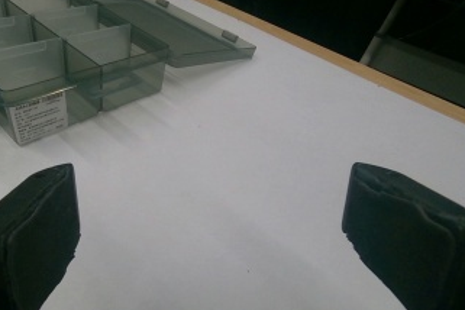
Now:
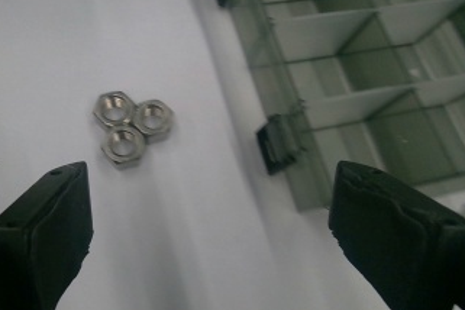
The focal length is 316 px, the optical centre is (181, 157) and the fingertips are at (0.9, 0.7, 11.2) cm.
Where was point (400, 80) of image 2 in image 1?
[51, 37]
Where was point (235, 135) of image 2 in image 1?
out of view
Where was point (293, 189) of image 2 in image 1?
[8, 130]
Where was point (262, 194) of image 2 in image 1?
out of view
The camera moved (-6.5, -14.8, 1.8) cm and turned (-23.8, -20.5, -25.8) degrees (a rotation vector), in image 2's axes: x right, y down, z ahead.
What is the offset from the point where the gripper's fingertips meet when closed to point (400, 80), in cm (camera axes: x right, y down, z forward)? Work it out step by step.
In image 1: (51, 37)
Lens distortion: small
Corrected for the turn = (51, 37) rotated by (23.8, 20.5, 25.8) degrees = (263, -173)
Parallax in y = -173 − 80 = -253 px
Pixels from centre = -173 − 157 = -330 px
Depth = (focal length × move down − pixels from centre × move ahead) ÷ parallax = (316 × (-14.8) − (-330) × 1.8) ÷ (-253) = (-4676.8 − (-594)) ÷ (-253) = -4082.8 ÷ (-253) = 16.1 cm
Right of the camera = (x − centre x) × depth ÷ focal length = (400 − 181) × 16.1 ÷ 316 = 11.2 cm
Down from the camera = (y − centre y) × depth ÷ focal length = (80 − 157) × 16.1 ÷ 316 = -3.9 cm
From the fingertips = (right, down, depth) − fingertips = (11.2, -3.9, 16.1) − (0.9, 0.7, 11.2) = (10.3, -4.6, 4.9) cm
Is that point where the fingertips would close? no
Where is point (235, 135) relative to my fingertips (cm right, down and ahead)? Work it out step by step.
In image 1: out of view, so can't triangulate
Estimated depth ≈ 18.7 cm
Right of the camera = (x − centre x) × depth ÷ focal length = (235 − 181) × 18.7 ÷ 316 = 3.2 cm
Down from the camera = (y − centre y) × depth ÷ focal length = (135 − 157) × 18.7 ÷ 316 = -1.3 cm
From the fingertips = (right, down, depth) − fingertips = (3.2, -1.3, 18.7) − (0.9, 0.7, 11.2) = (2.3, -2.0, 7.5) cm
Is that point where the fingertips would close? no
